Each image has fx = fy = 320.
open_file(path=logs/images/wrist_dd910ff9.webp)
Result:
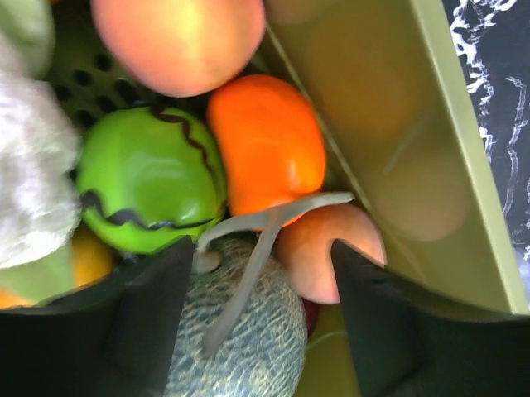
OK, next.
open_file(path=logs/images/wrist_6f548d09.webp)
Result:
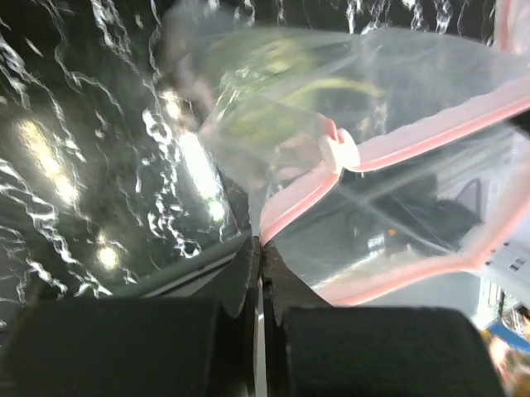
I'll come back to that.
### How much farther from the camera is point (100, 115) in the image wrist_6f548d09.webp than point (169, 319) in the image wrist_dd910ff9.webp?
0.242 m

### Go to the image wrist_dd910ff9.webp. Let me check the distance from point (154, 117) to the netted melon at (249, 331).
0.114 m

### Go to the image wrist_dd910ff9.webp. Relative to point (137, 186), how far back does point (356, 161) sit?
0.035 m

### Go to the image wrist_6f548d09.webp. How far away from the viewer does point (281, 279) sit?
0.093 m

